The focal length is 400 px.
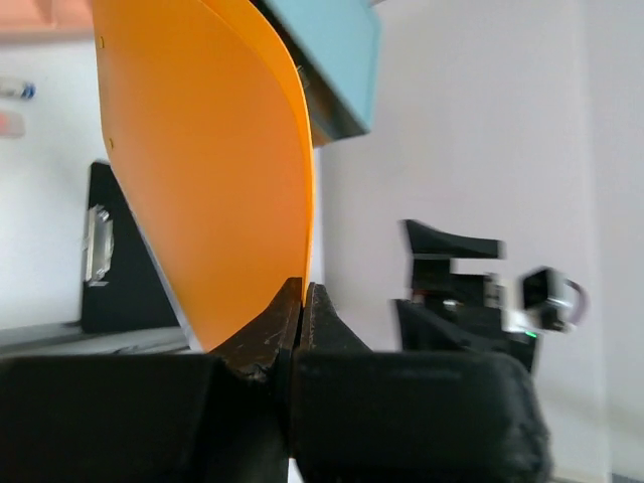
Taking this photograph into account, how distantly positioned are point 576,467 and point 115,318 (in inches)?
31.53

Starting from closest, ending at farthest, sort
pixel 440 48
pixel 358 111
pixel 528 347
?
pixel 528 347 < pixel 358 111 < pixel 440 48

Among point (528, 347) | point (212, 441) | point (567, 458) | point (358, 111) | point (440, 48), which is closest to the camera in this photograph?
point (212, 441)

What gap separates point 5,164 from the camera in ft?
1.355

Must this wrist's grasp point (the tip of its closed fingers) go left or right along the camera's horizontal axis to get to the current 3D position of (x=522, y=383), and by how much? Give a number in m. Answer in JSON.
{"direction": "right", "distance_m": 0.023}

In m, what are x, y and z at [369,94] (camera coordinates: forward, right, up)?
(0.664, 0.080, 0.255)

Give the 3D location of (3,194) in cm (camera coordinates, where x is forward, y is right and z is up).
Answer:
(41.0, -33.4, 5.3)

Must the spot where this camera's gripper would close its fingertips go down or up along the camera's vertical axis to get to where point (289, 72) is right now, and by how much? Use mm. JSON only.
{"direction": "up", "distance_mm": 82}

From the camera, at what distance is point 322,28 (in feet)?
1.768

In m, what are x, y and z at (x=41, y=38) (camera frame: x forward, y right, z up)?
(0.440, -0.315, 0.232)

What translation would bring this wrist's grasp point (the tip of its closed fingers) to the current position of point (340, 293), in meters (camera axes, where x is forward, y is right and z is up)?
(0.827, 0.052, -0.102)

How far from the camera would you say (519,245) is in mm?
756

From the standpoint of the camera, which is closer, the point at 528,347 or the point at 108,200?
the point at 528,347

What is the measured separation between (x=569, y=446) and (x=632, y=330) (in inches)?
9.28

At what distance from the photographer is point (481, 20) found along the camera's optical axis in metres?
0.807

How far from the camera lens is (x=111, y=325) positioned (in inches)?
19.63

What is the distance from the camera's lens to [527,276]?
419 millimetres

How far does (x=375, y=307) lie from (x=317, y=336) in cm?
85.0

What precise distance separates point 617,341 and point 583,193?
0.262m

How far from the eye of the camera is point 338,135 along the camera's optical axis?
667mm

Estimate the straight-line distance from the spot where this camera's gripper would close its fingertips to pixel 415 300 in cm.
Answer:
32.1

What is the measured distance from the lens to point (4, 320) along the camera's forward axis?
406 mm

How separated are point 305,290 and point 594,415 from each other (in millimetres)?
786

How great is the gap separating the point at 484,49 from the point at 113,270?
797 millimetres

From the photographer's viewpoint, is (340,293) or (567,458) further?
(340,293)

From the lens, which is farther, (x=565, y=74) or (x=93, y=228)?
(x=565, y=74)

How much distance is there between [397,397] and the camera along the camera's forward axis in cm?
3.2
